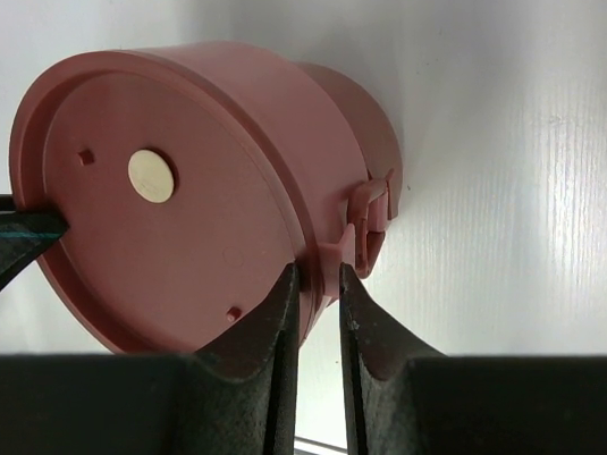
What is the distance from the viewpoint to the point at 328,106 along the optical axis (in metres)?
0.17

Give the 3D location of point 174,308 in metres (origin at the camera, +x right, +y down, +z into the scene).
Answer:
(-0.057, 0.035, 0.198)

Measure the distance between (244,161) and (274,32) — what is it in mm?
188

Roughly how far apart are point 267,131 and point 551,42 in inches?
7.67

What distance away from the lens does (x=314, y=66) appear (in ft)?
0.94

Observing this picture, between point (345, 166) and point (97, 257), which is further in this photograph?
point (97, 257)

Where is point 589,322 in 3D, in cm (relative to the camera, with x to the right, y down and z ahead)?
(18.6, 6.2, 27.9)

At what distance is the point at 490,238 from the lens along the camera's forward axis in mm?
288

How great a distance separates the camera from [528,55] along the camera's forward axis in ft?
0.80

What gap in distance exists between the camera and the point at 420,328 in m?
0.33

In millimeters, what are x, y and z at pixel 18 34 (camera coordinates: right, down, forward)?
(-253, -172, 397)

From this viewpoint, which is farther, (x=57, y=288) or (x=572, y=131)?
(x=572, y=131)

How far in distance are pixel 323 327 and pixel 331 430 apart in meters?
0.11

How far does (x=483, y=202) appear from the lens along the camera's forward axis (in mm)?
282

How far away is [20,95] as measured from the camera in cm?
42.1

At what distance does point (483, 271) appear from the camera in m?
0.30

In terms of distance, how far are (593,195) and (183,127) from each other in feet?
0.78

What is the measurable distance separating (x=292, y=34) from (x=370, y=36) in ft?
0.18

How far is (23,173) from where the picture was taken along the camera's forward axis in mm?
191

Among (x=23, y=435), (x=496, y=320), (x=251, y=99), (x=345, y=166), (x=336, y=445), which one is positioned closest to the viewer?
(x=23, y=435)

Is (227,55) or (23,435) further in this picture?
(227,55)

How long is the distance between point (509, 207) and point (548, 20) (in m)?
0.11

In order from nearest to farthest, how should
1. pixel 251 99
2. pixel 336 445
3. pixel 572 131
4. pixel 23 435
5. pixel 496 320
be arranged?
pixel 23 435
pixel 251 99
pixel 572 131
pixel 496 320
pixel 336 445
